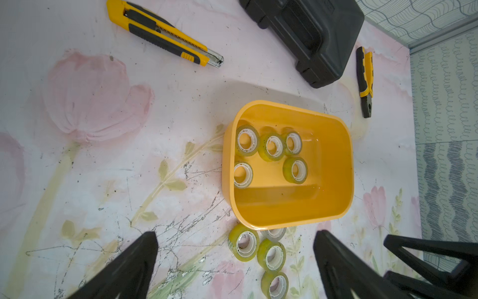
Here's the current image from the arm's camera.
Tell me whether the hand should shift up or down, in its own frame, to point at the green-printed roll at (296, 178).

down

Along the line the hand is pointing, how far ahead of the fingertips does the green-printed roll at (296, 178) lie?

19.3 centimeters

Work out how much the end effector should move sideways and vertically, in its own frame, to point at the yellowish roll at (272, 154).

6.6 centimeters right, 6.0 centimeters down

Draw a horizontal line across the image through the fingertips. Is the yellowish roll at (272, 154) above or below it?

above

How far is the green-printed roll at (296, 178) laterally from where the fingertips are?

11.3 centimeters right

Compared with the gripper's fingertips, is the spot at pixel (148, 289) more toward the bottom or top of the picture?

bottom

